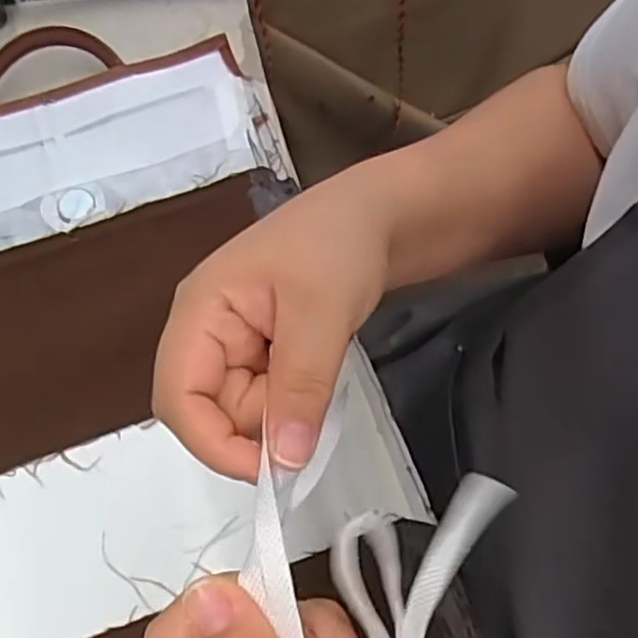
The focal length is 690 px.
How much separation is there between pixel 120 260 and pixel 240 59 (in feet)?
0.548

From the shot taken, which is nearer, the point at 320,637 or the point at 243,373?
the point at 320,637

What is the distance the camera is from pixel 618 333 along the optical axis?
241 mm

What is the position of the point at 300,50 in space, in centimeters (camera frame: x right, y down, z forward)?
(-1.6, -21.8, 55.8)

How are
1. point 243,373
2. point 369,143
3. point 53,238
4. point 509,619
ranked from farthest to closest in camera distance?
point 369,143 > point 53,238 > point 509,619 > point 243,373

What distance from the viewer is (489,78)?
0.649 metres

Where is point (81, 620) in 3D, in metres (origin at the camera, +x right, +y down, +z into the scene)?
(-0.111, 0.140, 0.318)

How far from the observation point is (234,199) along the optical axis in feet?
1.292

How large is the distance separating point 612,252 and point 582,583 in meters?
0.116

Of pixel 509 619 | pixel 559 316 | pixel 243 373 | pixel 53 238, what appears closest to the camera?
pixel 243 373

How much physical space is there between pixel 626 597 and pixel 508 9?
499 mm

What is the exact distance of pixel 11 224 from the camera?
0.391 metres

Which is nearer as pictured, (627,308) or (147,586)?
(627,308)

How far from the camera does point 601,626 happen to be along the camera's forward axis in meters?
0.237

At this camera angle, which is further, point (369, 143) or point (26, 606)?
point (369, 143)

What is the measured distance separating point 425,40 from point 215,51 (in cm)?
24.6

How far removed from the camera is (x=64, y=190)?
39.7 cm

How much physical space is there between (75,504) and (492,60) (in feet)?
1.701

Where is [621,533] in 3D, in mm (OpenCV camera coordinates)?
(97, 69, 227)

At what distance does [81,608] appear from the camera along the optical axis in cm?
32.0

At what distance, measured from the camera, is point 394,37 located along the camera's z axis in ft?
1.853

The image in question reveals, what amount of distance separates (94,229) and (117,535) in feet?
0.557

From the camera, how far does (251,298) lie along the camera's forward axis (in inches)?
8.98
